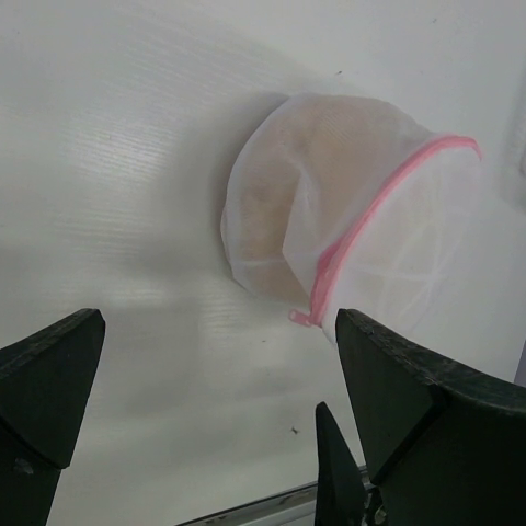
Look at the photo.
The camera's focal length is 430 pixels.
- What's the remaining forward stroke to the laundry bag located at column 350, row 205 (centimeters)? Return JSON.
- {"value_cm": 9.8}
- Give the horizontal offset in the image from the fingertips to the laundry bag located at column 350, row 205. In centimeters, please. Return JSON. Positive means right.
- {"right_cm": 7.1}
